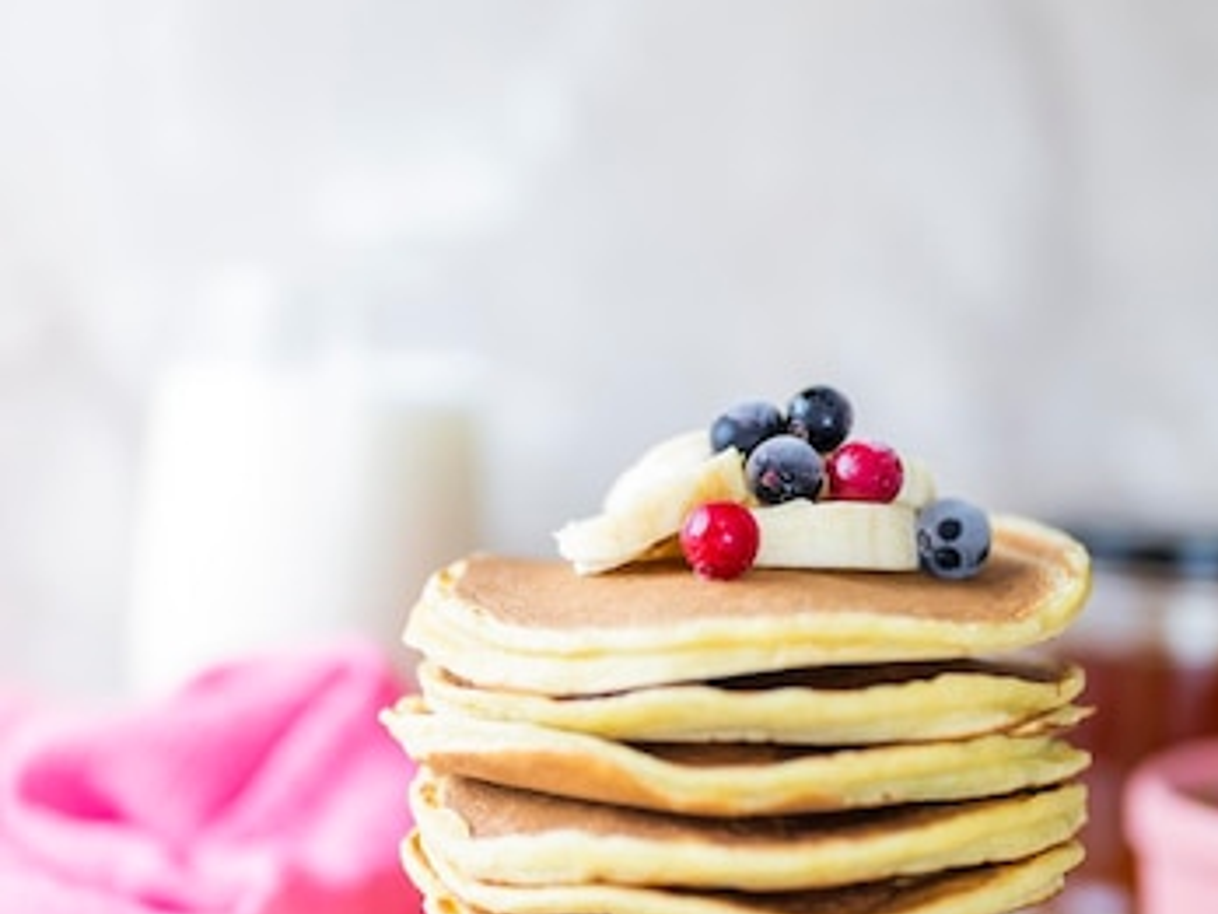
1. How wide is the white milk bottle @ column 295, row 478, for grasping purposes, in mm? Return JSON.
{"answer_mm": 70}
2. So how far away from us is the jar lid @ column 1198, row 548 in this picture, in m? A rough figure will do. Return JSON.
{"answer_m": 0.77}
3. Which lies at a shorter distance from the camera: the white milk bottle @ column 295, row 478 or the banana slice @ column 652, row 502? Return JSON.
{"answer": "banana slice"}
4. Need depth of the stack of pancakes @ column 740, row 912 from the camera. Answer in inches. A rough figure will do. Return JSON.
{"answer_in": 21}
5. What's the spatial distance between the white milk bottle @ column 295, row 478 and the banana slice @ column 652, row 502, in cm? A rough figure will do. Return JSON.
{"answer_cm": 24}
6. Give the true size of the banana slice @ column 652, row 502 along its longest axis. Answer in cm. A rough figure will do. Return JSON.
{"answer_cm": 3}
